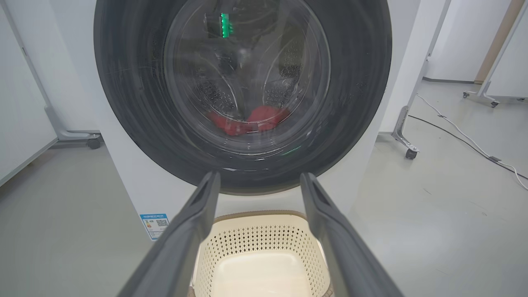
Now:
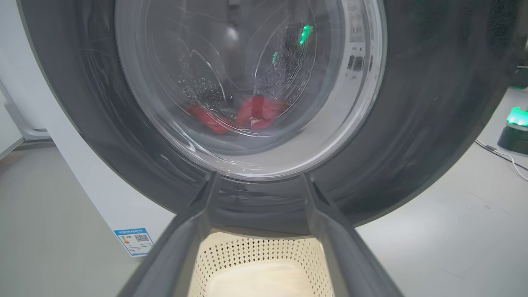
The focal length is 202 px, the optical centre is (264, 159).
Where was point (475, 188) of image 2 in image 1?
[475, 197]
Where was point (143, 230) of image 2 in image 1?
[164, 215]
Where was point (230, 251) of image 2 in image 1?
[237, 239]
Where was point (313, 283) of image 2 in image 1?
[310, 274]
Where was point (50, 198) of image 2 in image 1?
[82, 190]
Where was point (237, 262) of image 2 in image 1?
[242, 250]
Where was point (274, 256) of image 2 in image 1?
[275, 246]
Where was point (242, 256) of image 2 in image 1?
[247, 244]
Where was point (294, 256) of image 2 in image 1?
[293, 247]
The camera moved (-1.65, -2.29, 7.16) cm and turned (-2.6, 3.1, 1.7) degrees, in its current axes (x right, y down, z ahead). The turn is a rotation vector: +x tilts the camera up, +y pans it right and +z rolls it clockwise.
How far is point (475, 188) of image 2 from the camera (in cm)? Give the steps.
Match in image 1: (475, 197)
Lens distortion: too large to triangulate
Depth by eye ≈ 77.2 cm
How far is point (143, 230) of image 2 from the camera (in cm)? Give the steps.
Match in image 1: (164, 215)
Lens distortion: small
Without the rotation = (164, 215) rotated by (2.6, -3.1, -1.7) degrees = (153, 210)
Disparity in y = 210 − 230 = -20 px
Pixels from centre = 210 − 159 = 51 px
Depth = (focal length × move down − pixels from centre × move ahead) ÷ disparity = (202 × (-2.29) − 51 × 7.16) ÷ (-20) = (-462.58 − 365.16) ÷ (-20) = -827.74 ÷ (-20) = 41.4 cm
